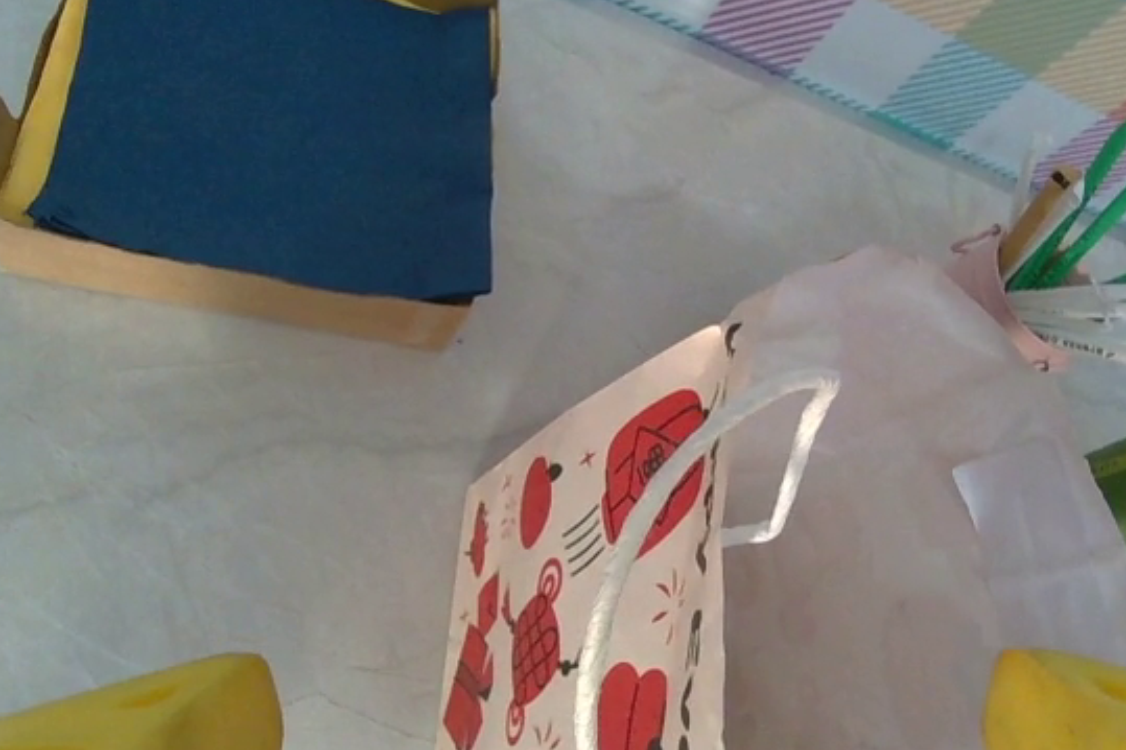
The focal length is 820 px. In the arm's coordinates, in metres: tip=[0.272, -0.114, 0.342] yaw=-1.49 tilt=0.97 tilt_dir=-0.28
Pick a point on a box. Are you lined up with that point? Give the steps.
Box: at (24, 251)
Spot straight below the gripper: (288, 739)
Gap right in the image ≈ -0.141 m
Gap up in the image ≈ 0.191 m
Image right, in the arm's axes = (cos(yaw), sin(yaw)) = (cos(-1.49), sin(-1.49)) = (0.081, -0.997)
Image up, in the arm's axes = (-sin(yaw), cos(yaw)) = (0.997, 0.081)
Move = gap right × image right + gap up × image up = -0.141 × (0.081, -0.997) + 0.191 × (0.997, 0.081) = (0.179, 0.156) m
Target = tip + move = (0.272, -0.114) + (0.179, 0.156) = (0.451, 0.042) m
Distance to move = √(0.179² + 0.156²) = 0.237 m
Lined up (within 0.02 m)? 0.237 ≥ 0.02, so no
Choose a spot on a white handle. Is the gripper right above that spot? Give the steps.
White handle: at (763, 393)
Spot straight below the gripper: (288, 739)
Gap right in the image ≈ 0.064 m
Gap up in the image ≈ 0.071 m
Image right, in the arm's axes = (cos(yaw), sin(yaw)) = (cos(-1.49), sin(-1.49)) = (0.081, -0.997)
Image up, in the arm's axes = (-sin(yaw), cos(yaw)) = (0.997, 0.081)
Move = gap right × image right + gap up × image up = 0.064 × (0.081, -0.997) + 0.071 × (0.997, 0.081) = (0.076, -0.058) m
Target = tip + move = (0.272, -0.114) + (0.076, -0.058) = (0.348, -0.172) m
Distance to move = √(0.076² + (-0.058)²) = 0.096 m
Lined up (within 0.02 m)? 0.096 ≥ 0.02, so no
